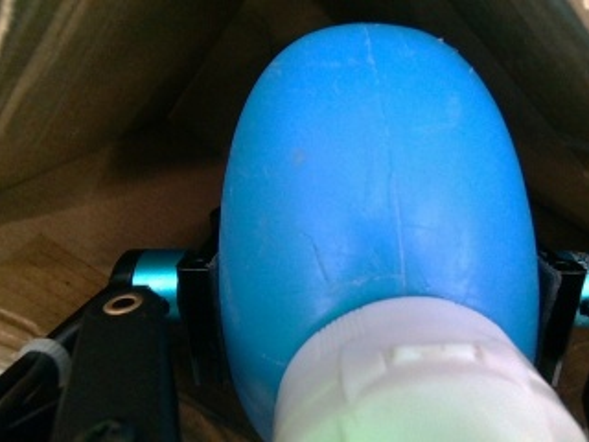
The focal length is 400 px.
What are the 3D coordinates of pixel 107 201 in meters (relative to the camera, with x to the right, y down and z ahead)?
(-0.050, -0.005, 0.113)

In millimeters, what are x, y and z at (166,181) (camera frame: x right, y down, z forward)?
(-46, -14, 148)

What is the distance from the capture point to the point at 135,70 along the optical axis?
11.3 cm

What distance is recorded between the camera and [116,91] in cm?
11.1

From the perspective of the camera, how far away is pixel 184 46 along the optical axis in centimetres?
14.5

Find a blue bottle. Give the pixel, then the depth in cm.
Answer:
[380,175], 6.8 cm

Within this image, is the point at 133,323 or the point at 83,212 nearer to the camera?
the point at 133,323

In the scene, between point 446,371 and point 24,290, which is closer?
point 446,371

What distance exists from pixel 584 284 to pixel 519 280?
0.068 feet

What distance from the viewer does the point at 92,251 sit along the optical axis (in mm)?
88

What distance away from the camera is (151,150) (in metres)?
0.159

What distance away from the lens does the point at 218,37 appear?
0.191 metres

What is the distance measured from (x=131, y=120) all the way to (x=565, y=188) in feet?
0.475

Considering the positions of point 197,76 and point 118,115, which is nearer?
point 118,115

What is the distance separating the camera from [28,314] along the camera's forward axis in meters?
0.072

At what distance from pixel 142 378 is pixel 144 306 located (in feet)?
0.052

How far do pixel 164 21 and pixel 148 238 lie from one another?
0.058m

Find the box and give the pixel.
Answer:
(48, 111)

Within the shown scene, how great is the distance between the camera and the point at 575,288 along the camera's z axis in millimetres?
77
